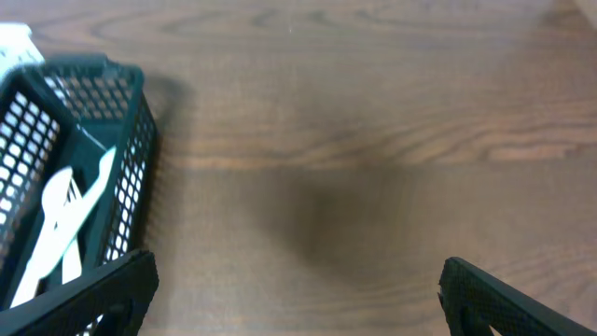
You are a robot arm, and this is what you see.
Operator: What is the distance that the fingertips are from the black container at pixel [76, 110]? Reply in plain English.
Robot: From the fingertips, the distance to the black container at pixel [76, 110] comes to 358 millimeters.
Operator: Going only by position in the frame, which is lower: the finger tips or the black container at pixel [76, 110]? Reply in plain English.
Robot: The finger tips are lower in the frame.
